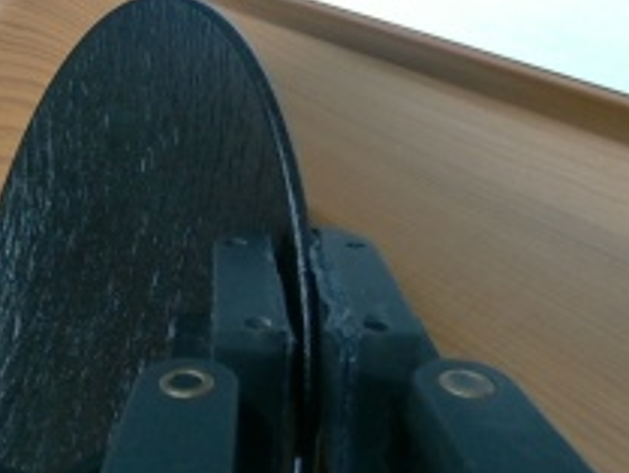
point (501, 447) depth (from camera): 2.5 in
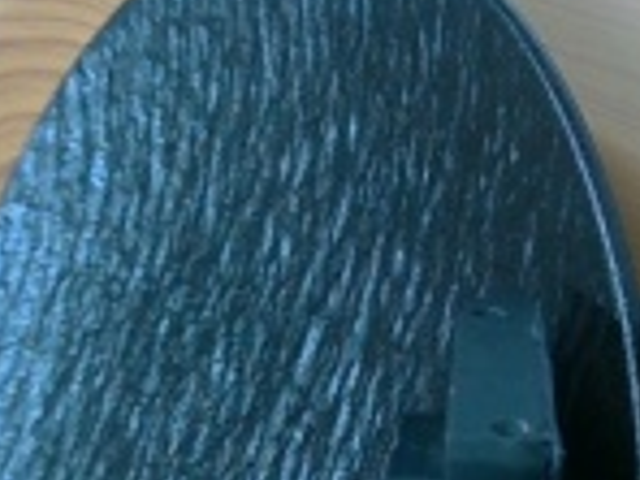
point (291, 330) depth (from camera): 6.7 in
